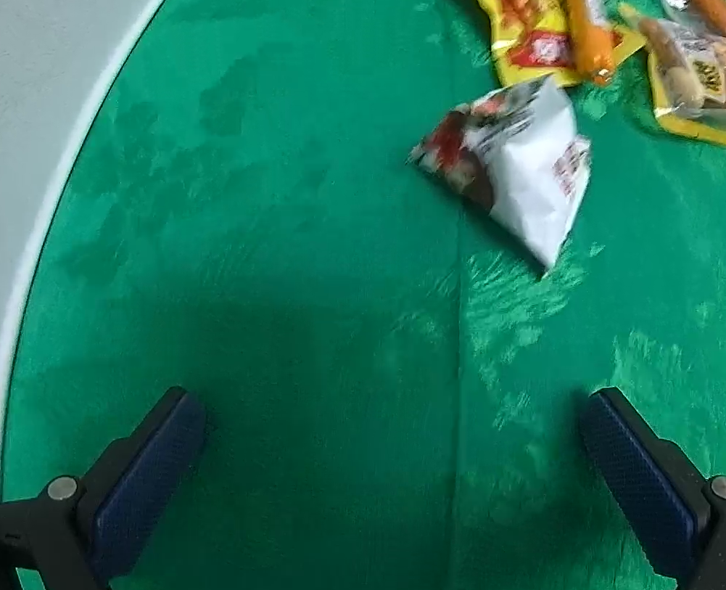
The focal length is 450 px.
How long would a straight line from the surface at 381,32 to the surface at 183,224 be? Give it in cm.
About 11.4 centimeters.
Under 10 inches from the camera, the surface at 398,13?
Yes.
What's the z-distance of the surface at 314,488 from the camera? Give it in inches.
About 4.2 inches.
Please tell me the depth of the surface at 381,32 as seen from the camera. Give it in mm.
About 167 millimeters.
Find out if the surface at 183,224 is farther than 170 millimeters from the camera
No.
